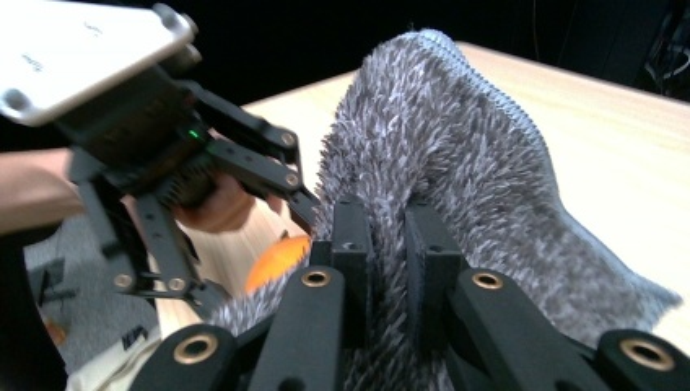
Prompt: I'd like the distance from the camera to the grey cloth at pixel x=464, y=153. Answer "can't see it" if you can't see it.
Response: The camera's distance to the grey cloth at pixel x=464, y=153 comes out to 4.1 in.

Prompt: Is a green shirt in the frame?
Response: no

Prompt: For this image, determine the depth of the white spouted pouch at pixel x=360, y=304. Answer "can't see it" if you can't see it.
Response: can't see it

